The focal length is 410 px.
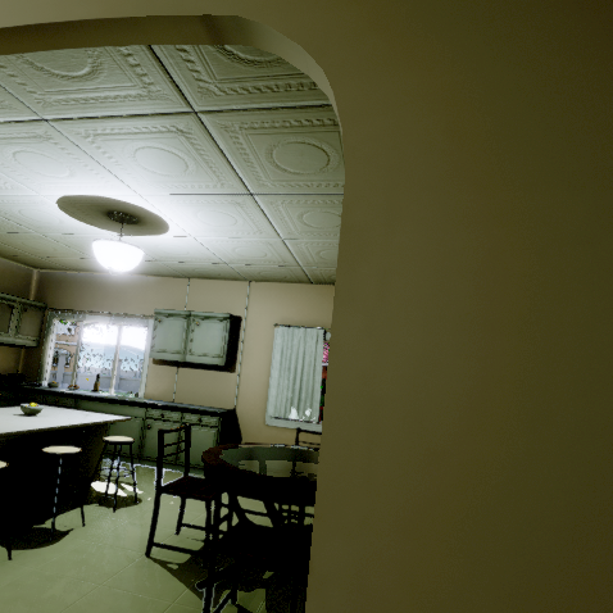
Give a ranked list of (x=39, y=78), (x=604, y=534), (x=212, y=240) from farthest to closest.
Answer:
1. (x=212, y=240)
2. (x=39, y=78)
3. (x=604, y=534)

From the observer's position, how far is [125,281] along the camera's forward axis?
21.9 feet

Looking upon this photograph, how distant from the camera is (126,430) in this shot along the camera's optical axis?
18.3ft

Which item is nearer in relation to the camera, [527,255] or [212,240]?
[527,255]

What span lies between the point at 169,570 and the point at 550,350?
2.91 metres

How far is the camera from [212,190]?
129 inches

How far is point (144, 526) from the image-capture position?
3.38 metres

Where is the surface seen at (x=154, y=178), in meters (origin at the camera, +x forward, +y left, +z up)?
(3.18, 1.17, 0.96)

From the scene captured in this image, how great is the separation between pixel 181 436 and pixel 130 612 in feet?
11.0

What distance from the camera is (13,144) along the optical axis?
2.85 metres

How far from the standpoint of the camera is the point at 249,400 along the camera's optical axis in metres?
5.92

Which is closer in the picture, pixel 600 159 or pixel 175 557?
pixel 600 159

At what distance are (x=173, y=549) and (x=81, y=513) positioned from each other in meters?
1.01

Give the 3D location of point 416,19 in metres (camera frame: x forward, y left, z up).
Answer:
(1.05, -0.26, 0.69)

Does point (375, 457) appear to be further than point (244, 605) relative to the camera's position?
No

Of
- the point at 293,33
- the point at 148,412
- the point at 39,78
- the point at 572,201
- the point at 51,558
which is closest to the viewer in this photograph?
the point at 572,201

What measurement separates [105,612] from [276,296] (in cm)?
447

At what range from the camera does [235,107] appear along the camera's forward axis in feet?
7.43

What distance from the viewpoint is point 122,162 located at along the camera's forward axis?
297cm

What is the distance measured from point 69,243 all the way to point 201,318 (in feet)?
6.33

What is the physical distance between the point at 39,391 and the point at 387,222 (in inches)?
263

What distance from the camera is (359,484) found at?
86 centimetres

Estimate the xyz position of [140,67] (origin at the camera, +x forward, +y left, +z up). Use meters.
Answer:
(2.03, 0.80, 1.14)
